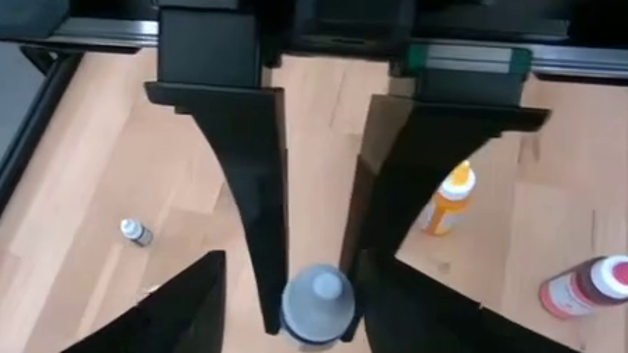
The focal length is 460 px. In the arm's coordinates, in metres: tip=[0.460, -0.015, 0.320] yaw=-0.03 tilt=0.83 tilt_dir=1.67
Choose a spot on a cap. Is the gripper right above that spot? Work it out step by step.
Cap: pixel (316, 303)
Where the gripper would land: (298, 271)
Gap right in the picture ≈ 0.004 m
Gap up in the picture ≈ -0.008 m
Picture right, in the arm's axes = (cos(yaw), sin(yaw)) = (cos(-0.03), sin(-0.03)) = (1.000, -0.030)
Picture up, in the arm's axes = (-sin(yaw), cos(yaw)) = (0.030, 1.000)
Move = gap right × picture right + gap up × picture up = 0.004 × (1.000, -0.030) + (-0.008) × (0.030, 1.000) = (0.004, -0.008) m
Goal = tip + move = (0.460, -0.015) + (0.004, -0.008) = (0.464, -0.023) m
Length of the move = √(0.004² + (-0.008)²) = 0.009 m
Lined up (within 0.02 m)? 0.009 < 0.02, so yes
